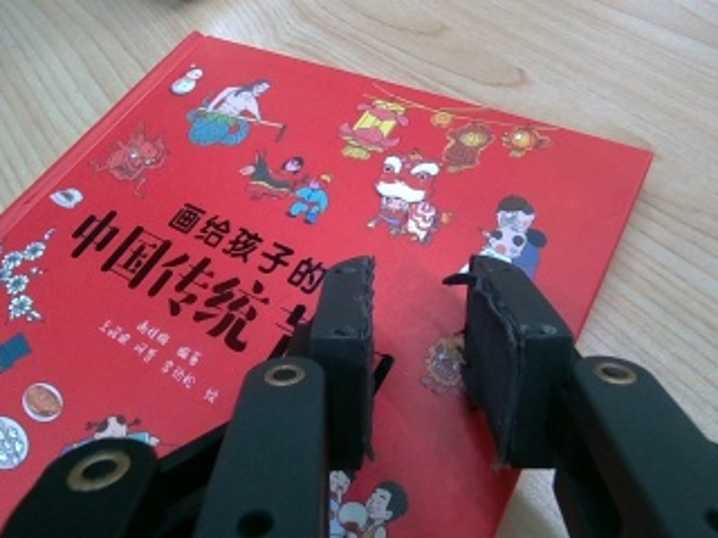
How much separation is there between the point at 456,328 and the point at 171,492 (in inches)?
2.77

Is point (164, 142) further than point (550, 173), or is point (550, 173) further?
point (164, 142)

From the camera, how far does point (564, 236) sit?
120mm

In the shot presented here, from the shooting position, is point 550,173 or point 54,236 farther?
point 54,236

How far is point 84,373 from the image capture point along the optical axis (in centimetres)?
12.7

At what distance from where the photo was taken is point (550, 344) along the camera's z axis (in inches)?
2.69

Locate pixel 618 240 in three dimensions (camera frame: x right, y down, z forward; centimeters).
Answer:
(6.4, -0.7, 11.7)

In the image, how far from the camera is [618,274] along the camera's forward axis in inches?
4.85

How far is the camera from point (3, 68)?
9.21 inches

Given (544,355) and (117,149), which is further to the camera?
(117,149)

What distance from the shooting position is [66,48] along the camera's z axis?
23.3cm

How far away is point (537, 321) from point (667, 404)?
19mm

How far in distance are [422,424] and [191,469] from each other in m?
0.05

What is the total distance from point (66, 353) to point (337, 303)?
92 mm

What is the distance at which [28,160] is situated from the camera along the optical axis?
0.19 metres

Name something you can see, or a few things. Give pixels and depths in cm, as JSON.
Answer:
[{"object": "red cover", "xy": [187, 223], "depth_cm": 14.6}]

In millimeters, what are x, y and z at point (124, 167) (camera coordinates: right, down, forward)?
(-77, -34, 164)

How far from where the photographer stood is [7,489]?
115 mm
